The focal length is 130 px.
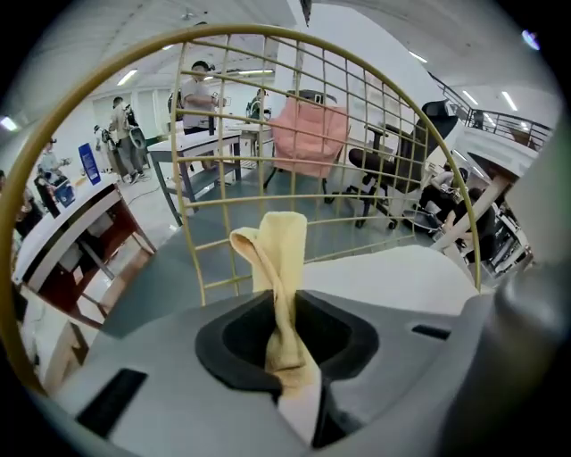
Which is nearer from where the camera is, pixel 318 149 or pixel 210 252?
pixel 210 252

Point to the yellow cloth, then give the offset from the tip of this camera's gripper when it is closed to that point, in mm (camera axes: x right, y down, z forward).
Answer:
(278, 251), offset (-12, -30, 4)

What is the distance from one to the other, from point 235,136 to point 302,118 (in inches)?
27.56

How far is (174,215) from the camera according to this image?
3.392 ft

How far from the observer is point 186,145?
0.63 m

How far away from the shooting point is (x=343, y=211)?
113.3cm

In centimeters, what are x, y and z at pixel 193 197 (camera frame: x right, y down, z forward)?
(-63.9, -18.8, 83.1)

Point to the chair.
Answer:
(306, 136)

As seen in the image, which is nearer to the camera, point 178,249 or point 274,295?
point 274,295

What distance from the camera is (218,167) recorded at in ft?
3.98

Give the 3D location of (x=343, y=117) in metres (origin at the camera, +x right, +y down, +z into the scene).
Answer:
(0.571, -1.038, 1.034)

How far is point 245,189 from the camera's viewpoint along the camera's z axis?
1208mm

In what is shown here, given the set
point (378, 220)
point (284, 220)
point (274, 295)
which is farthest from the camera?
point (378, 220)

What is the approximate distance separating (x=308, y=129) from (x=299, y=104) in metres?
0.31

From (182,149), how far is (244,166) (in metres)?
1.25

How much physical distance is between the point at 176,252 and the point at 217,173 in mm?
774

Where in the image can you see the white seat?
(393,277)

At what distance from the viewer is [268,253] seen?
11.4 cm

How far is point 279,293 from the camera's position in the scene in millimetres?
98

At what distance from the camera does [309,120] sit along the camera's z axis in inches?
46.08
